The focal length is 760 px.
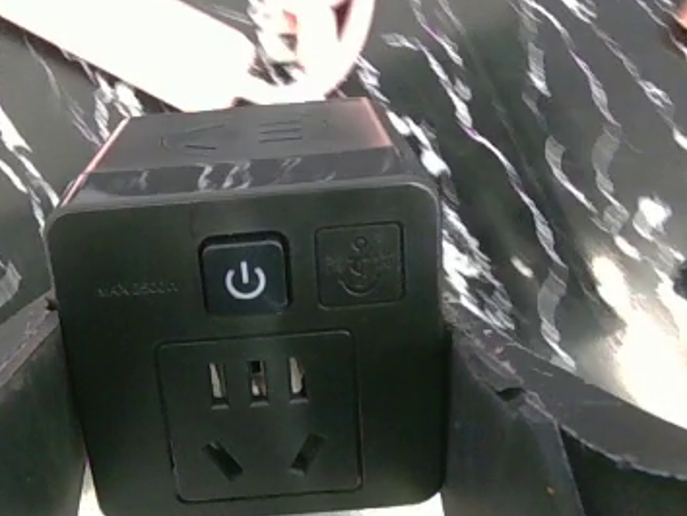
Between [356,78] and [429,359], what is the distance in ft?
1.05

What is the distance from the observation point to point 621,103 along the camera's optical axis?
0.44 metres

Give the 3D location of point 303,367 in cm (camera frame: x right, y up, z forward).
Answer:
(-0.6, -1.7, 11.9)

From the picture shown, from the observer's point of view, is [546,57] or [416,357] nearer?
[416,357]

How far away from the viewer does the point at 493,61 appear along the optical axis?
17.01 inches

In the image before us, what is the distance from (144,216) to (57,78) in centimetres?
32.5

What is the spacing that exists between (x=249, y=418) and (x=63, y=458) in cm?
3.0

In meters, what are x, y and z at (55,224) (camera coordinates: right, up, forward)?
(-0.043, 0.005, 0.108)

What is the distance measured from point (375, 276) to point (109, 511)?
61 millimetres

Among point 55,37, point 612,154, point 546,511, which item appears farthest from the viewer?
point 612,154

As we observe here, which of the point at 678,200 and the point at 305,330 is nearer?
the point at 305,330

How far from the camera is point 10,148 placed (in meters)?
0.38

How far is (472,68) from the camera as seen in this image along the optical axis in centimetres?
43.0

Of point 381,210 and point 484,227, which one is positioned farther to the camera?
point 484,227

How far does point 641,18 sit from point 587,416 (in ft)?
1.38

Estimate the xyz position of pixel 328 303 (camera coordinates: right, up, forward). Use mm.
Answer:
(-2, -7, 116)

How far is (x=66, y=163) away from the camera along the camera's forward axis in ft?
1.27

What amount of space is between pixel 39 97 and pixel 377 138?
31.7 cm

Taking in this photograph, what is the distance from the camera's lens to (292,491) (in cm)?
12.7

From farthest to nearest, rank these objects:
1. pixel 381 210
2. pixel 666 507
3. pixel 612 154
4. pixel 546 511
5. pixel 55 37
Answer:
pixel 612 154
pixel 55 37
pixel 381 210
pixel 546 511
pixel 666 507

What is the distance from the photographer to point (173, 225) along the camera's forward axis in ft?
0.36

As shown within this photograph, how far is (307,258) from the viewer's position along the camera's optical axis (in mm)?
113

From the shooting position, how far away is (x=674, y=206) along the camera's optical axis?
0.43 meters
